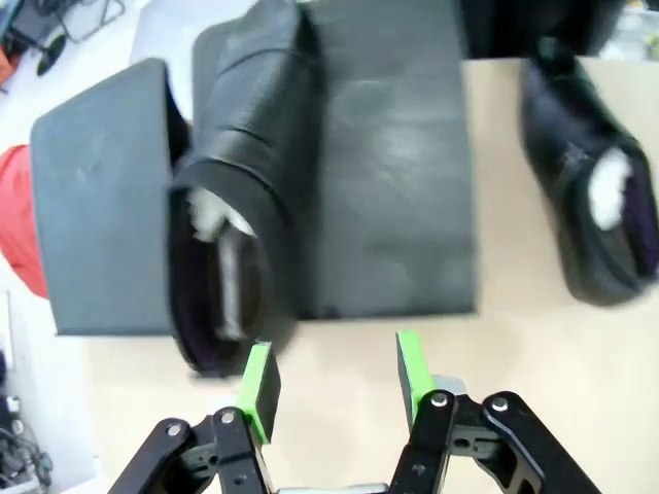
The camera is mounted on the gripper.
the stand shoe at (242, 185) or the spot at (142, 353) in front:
The stand shoe at (242, 185).
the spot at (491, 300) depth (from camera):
31.0 cm.
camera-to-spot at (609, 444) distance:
26.4 cm.
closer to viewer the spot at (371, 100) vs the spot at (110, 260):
The spot at (371, 100).
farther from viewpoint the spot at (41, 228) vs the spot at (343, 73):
The spot at (41, 228).
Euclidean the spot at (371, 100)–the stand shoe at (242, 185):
12.6 cm.
